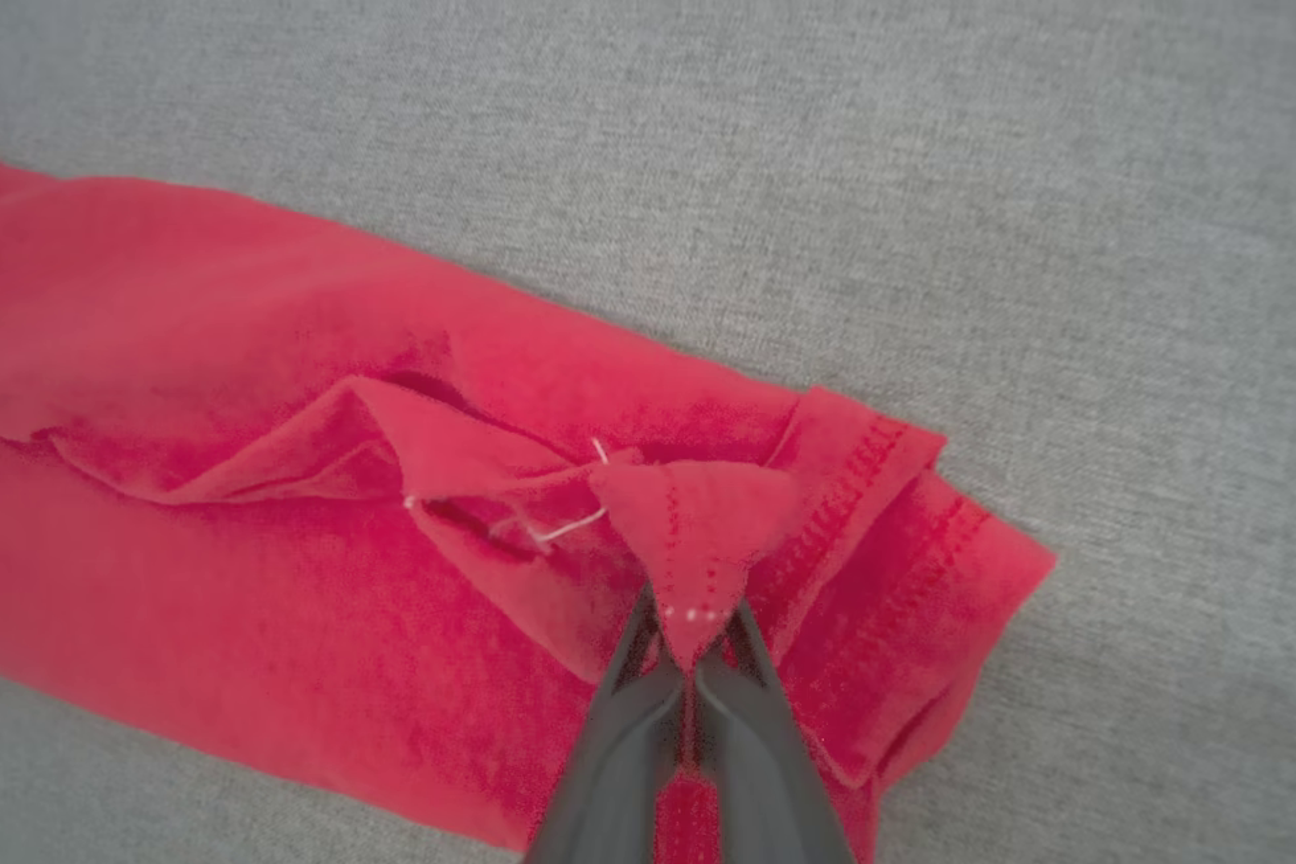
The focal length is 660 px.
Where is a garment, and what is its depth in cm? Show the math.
Pixel: (283, 498)
Opposite edges: (293, 779), (462, 270)
Span in the image = √((462 - 293)² + (779 - 270)²) = 536 px
Physical span ≈ 11.5 cm
Depth = focal length × physical span / span in the image = 660 × 11.5 / 536 = 14.2 cm
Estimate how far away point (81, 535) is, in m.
0.156
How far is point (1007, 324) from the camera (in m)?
0.128
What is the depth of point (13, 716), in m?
0.173
